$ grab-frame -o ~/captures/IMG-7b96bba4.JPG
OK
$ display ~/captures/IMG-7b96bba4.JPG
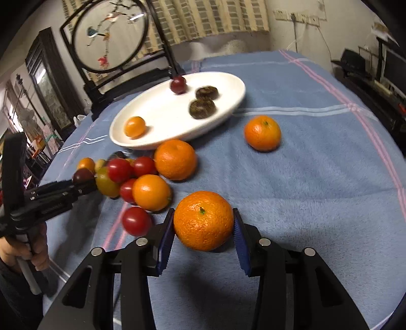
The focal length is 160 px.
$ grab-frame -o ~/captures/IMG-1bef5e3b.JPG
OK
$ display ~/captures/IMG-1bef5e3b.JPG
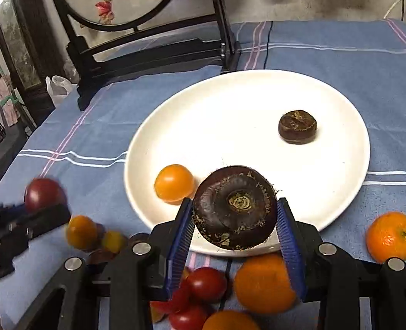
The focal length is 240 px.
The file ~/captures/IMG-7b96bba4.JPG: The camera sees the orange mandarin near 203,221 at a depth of 9.6 cm.
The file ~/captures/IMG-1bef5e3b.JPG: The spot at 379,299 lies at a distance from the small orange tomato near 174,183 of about 18.2 cm.
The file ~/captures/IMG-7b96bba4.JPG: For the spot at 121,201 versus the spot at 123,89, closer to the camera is the spot at 121,201.
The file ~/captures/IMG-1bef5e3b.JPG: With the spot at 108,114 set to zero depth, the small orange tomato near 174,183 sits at -20.2 cm.
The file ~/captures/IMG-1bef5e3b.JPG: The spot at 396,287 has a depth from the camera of 4.9 cm.
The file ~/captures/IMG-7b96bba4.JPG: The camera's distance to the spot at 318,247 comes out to 9.1 cm.
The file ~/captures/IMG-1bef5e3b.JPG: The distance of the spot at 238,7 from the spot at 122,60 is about 72.1 cm.
